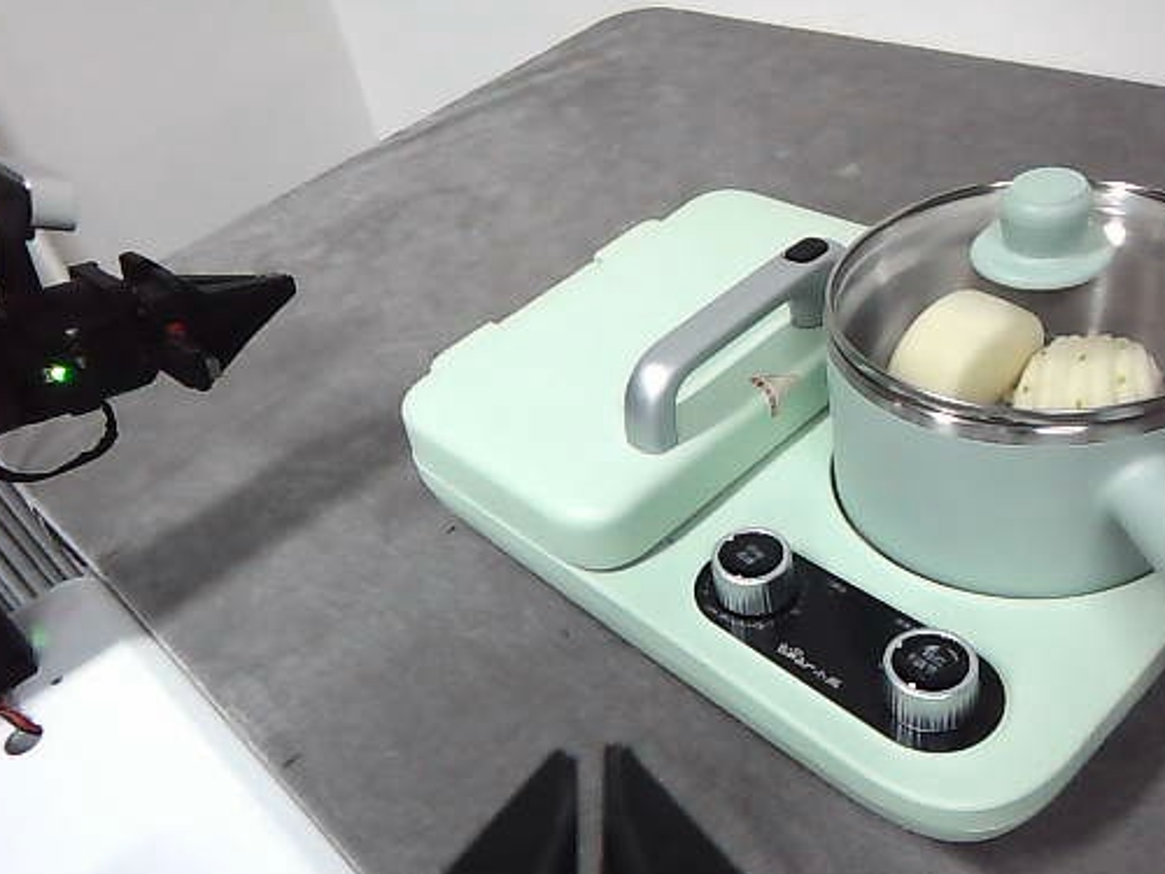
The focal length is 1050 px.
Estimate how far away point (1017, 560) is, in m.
0.396
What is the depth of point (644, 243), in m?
0.589
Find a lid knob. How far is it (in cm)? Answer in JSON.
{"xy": [1045, 243], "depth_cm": 36.9}
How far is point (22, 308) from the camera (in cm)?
47.5
